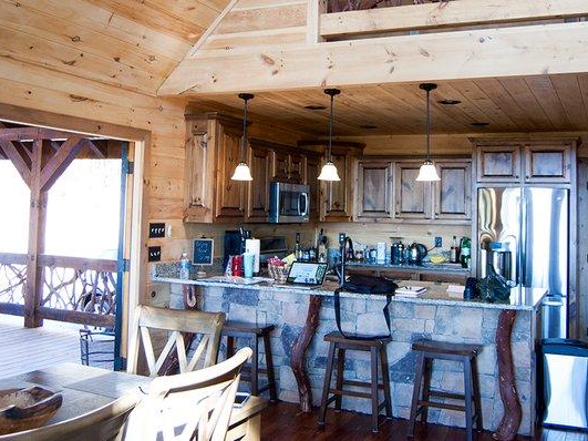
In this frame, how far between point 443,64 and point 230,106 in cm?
230

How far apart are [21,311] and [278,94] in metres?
5.39

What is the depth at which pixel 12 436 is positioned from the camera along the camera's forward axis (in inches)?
48.6

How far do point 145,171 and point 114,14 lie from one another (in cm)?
126

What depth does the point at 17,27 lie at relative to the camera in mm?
3479

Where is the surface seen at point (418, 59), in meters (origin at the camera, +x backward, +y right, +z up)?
(-3.80, 0.79, 1.03)

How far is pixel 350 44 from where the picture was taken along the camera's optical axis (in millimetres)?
3996

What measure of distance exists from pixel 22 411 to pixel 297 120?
4718mm

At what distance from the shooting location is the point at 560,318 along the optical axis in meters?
5.88

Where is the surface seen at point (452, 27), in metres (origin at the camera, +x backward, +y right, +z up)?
(-3.82, 1.01, 1.24)

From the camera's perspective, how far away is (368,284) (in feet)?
14.0

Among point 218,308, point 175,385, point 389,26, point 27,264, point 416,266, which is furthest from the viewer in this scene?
point 27,264

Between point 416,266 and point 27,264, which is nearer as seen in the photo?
point 416,266

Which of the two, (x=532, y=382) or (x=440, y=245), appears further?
(x=440, y=245)

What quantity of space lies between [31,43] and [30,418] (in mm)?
2630

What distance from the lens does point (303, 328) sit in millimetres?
4504

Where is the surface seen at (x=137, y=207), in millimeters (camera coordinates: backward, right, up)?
(-4639, -1216, 99)

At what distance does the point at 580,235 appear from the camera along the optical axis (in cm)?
666

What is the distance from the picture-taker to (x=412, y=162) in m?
6.92

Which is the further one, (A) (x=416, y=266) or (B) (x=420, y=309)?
(A) (x=416, y=266)

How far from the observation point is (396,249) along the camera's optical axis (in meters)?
7.08

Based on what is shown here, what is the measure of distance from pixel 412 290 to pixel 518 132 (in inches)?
122

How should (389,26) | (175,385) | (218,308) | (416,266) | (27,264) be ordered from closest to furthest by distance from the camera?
(175,385) → (389,26) → (218,308) → (416,266) → (27,264)
